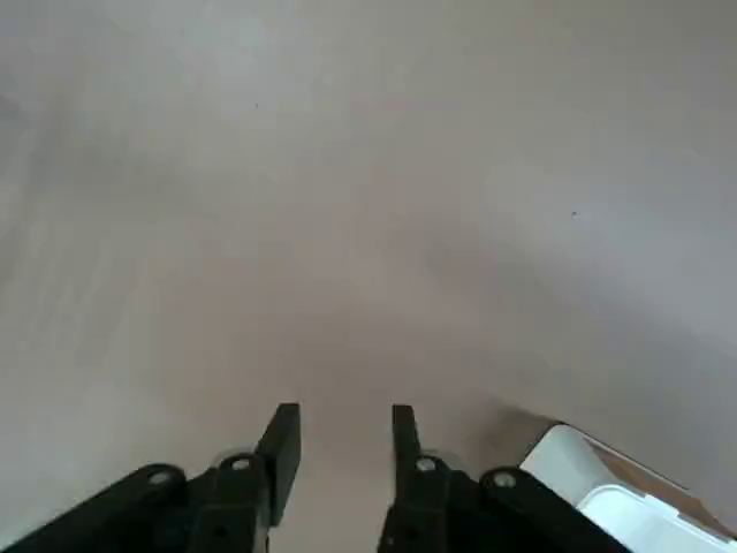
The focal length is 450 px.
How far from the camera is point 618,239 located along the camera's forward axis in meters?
0.42

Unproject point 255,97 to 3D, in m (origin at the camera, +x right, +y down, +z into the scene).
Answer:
(-0.099, -0.160, 0.383)

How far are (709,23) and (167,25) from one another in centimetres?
44.8

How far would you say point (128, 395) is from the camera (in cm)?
46.5

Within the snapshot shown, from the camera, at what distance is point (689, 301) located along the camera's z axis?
0.44 m

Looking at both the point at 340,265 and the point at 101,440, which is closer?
the point at 340,265

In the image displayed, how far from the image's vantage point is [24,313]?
43.9 centimetres

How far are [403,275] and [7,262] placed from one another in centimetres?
38.0

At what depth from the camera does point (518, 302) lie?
43.6 centimetres

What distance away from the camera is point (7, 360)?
45.4 cm

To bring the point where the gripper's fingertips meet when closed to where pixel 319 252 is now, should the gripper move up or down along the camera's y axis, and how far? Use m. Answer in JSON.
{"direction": "up", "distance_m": 0.079}

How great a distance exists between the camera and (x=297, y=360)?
45.4 centimetres

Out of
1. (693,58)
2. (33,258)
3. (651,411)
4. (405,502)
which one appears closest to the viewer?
(405,502)

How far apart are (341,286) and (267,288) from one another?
7.1 centimetres

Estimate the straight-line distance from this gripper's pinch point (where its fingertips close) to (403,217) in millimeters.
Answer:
282

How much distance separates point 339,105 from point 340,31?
0.06m

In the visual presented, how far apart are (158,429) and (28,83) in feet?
1.14

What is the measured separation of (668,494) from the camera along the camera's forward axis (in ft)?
1.41

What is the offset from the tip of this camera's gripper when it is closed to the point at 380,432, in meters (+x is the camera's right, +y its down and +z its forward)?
(0.019, 0.110, 0.323)

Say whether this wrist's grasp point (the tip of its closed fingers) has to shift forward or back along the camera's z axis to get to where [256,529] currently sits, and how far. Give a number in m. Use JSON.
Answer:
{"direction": "back", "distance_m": 0.053}

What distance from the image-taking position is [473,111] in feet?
1.27

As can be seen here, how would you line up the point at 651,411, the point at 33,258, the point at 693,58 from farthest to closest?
the point at 651,411 → the point at 33,258 → the point at 693,58

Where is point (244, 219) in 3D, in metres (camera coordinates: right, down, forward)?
(-0.116, -0.059, 0.413)

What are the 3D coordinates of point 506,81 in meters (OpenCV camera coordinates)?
(0.116, -0.172, 0.379)

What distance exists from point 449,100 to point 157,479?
36.6 cm

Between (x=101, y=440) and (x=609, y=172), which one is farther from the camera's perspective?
(x=101, y=440)
